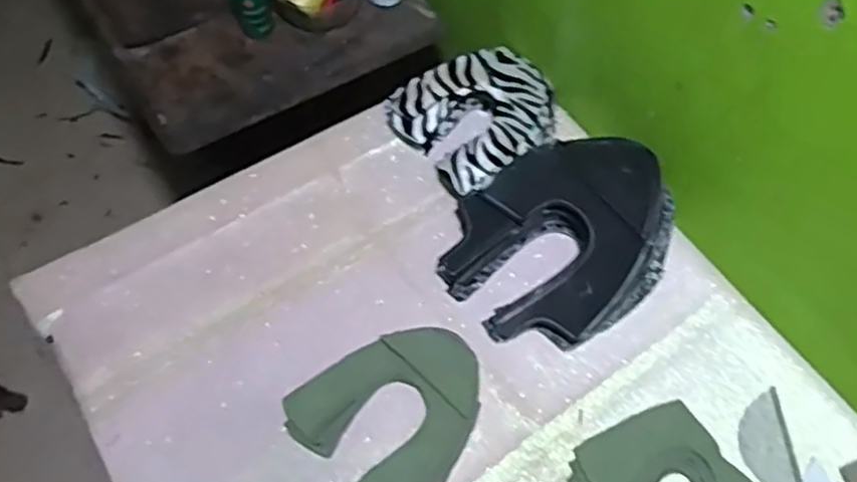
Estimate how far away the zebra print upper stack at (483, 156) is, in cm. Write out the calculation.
Edge pixels: (407, 146), (529, 60)
Actual size ≈ 17.2 cm
Size in pixels = √((529 − 407)² + (146 − 60)²) = 149 px
Focal length ≈ 710 px
Depth = focal length × actual size / size in pixels = 710 × 17.2 / 149 = 82.0 cm
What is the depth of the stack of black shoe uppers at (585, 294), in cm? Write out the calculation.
Edge pixels: (439, 259), (665, 259)
Actual size ≈ 23.2 cm
Size in pixels = 665 − 439 = 226 px
Depth = focal length × actual size / size in pixels = 710 × 23.2 / 226 = 72.9 cm
